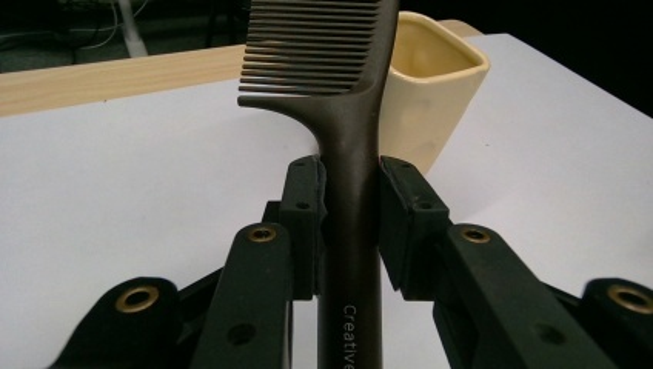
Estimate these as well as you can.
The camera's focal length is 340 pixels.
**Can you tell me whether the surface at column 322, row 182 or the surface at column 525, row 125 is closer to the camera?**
The surface at column 322, row 182.

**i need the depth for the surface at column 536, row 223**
About 11.0 in.

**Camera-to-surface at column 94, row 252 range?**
About 7.8 in.

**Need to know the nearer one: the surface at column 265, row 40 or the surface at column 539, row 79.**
The surface at column 265, row 40.

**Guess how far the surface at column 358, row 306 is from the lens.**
About 3.5 in.

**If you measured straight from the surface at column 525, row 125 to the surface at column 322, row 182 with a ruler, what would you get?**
About 14.6 in.

